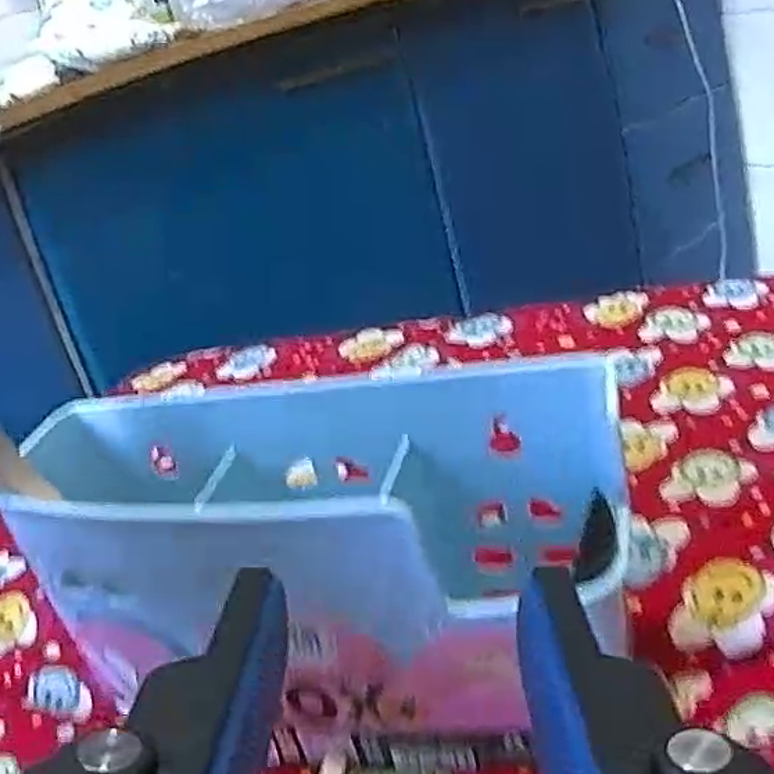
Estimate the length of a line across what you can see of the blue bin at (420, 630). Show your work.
True size ≈ 11.2 cm
Opposite edges: (297, 384), (330, 739)
Size in pixels = √((330 − 297)² + (739 − 384)²) = 357 px
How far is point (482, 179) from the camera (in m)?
1.041
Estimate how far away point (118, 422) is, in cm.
28.8
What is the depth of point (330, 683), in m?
0.235
